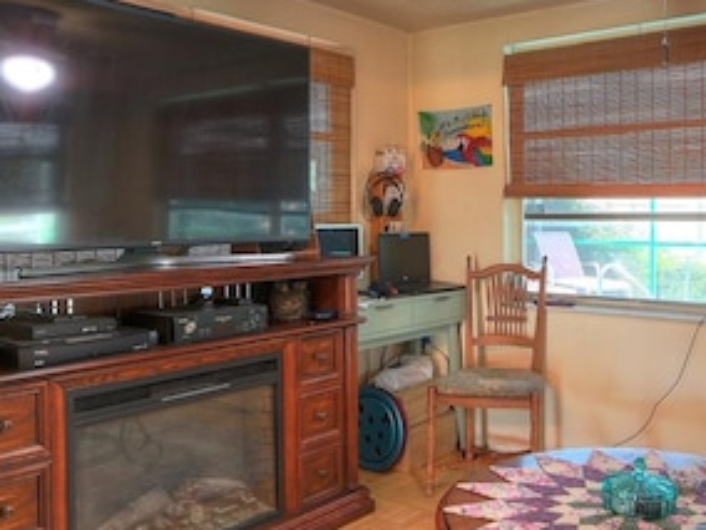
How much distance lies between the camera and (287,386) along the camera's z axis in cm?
295

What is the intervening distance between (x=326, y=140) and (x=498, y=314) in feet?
3.99

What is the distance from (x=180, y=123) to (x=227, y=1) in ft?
2.88

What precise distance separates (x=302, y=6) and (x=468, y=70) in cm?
95

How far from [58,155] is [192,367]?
80 cm

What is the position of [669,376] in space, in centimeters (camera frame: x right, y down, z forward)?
(144, 51, 326)

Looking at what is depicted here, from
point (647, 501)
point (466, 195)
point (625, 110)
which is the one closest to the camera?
point (647, 501)

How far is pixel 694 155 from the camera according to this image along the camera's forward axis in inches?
124

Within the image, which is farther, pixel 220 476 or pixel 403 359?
pixel 403 359

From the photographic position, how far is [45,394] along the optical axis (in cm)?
237

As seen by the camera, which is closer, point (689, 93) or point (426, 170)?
point (689, 93)

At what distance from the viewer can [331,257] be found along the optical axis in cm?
335

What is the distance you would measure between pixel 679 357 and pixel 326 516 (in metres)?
1.66

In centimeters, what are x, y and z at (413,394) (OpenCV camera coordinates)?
(31, 63, 370)

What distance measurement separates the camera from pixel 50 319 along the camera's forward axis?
95.7 inches

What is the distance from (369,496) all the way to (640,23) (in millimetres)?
2444

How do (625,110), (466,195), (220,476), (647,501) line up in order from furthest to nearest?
(466,195) → (625,110) → (220,476) → (647,501)

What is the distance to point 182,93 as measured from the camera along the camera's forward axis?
278cm

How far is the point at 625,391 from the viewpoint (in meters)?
3.41

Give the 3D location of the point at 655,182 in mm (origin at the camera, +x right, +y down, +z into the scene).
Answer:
(1404, -379, 3295)

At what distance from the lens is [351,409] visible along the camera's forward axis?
319 centimetres

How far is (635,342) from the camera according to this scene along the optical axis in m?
3.36

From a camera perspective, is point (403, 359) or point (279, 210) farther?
point (403, 359)
